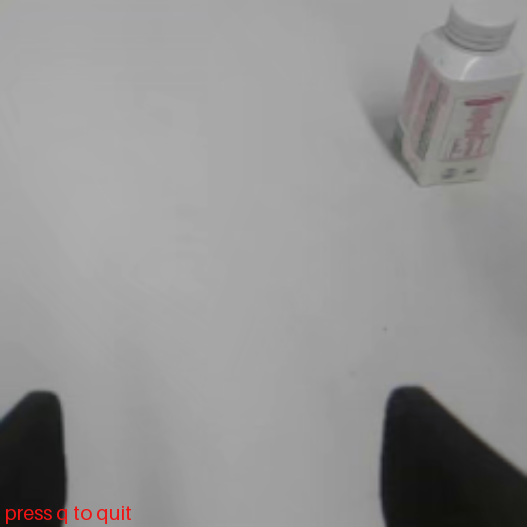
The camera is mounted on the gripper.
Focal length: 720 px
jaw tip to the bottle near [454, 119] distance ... 361 mm.
